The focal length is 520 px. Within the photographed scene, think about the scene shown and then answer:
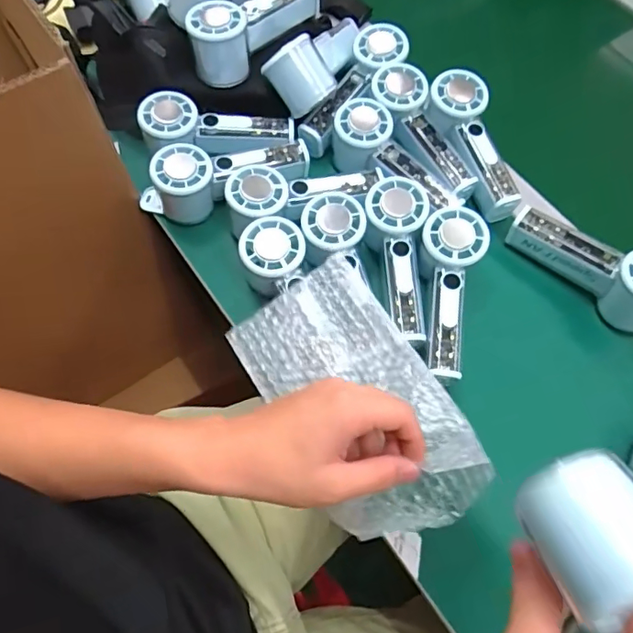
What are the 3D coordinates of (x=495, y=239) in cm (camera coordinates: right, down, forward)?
(18.1, -7.7, 52.2)

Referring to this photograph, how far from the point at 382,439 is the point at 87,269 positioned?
1.202 ft

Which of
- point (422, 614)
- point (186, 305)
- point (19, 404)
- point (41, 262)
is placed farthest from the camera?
point (186, 305)

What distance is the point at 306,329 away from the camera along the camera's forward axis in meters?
0.43

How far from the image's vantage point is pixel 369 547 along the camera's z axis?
99.8 centimetres

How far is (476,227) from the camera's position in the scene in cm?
45.9

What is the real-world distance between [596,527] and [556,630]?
0.200 feet

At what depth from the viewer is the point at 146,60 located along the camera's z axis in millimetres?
542

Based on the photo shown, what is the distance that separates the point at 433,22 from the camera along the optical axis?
0.97 m

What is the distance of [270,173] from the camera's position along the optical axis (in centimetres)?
48.4

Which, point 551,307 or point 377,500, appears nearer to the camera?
point 377,500

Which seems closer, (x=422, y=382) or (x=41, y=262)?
(x=422, y=382)

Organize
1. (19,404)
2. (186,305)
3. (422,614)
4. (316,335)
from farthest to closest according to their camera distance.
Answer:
(186,305) > (422,614) > (316,335) > (19,404)

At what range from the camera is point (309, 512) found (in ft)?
1.62

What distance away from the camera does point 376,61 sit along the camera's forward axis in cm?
54.1

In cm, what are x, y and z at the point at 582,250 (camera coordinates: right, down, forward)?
(24.1, -6.0, 47.0)

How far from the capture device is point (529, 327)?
541mm

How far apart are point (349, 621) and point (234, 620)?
0.568 ft

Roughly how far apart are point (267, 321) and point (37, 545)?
229mm

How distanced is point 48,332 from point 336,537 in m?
0.37

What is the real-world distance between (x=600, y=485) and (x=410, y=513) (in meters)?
0.16

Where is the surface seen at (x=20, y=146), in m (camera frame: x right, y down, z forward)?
(-0.235, -0.135, 0.411)

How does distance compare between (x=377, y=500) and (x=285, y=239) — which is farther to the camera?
(x=285, y=239)
